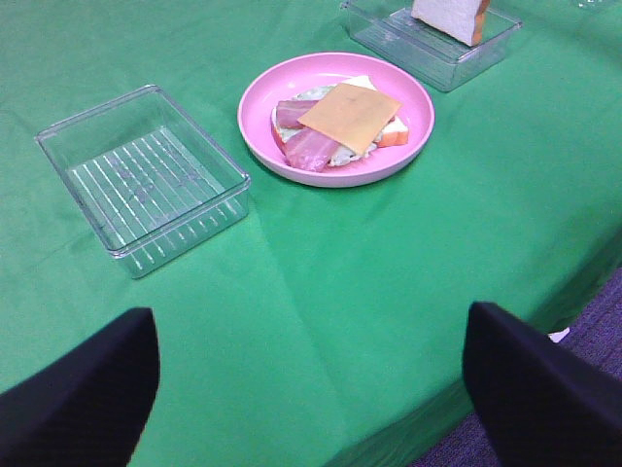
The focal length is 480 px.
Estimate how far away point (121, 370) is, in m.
0.10
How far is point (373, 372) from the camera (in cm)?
36.4
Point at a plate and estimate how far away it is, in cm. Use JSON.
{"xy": [296, 75], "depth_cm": 57.9}
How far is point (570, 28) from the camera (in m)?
0.67
